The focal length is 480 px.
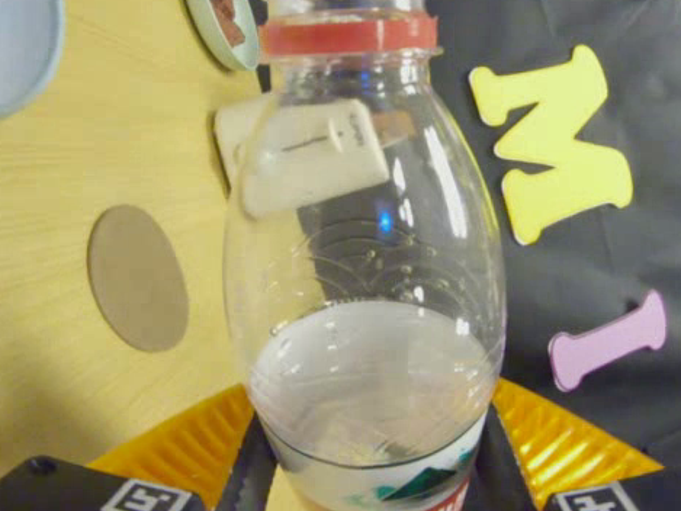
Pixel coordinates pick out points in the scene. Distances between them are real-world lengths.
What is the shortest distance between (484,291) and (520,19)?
34.10 inches

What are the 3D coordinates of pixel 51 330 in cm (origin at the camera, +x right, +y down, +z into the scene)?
(-14.9, 4.9, 21.2)

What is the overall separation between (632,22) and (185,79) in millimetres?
890

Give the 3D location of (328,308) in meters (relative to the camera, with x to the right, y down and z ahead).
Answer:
(-0.002, 0.011, 0.088)

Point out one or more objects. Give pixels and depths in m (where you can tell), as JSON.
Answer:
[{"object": "small dish", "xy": [219, 2]}, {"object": "open bottle", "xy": [362, 263], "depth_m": 0.084}, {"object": "round coaster", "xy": [138, 278], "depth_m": 0.292}]

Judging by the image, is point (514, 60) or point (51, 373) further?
point (514, 60)

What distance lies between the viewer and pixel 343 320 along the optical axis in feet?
0.288

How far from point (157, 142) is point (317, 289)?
315 millimetres

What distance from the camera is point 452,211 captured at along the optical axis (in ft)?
0.281

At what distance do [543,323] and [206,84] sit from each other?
74.8cm

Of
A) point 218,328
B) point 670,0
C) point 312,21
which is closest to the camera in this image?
point 312,21

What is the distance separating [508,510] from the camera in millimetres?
87

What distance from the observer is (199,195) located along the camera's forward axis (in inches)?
15.42

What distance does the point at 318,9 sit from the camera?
7.3cm

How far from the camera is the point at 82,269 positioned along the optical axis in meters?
0.245

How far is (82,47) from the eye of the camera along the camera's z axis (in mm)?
269

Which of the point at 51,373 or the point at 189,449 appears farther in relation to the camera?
the point at 51,373

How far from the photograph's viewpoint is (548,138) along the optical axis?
77.7 cm
